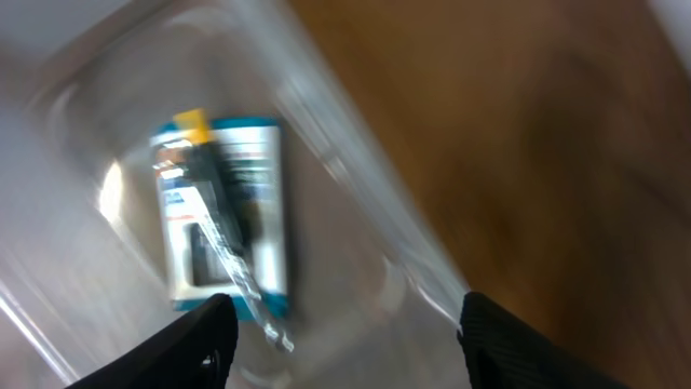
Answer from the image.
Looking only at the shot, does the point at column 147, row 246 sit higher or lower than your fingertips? In the shot, the point at column 147, row 246 appears higher than the fingertips.
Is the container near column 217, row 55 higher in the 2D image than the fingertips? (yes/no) Yes.
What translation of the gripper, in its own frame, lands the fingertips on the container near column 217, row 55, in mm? Go 98 mm left, 56 mm up and 217 mm forward.
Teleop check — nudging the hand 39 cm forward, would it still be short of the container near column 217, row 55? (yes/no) no
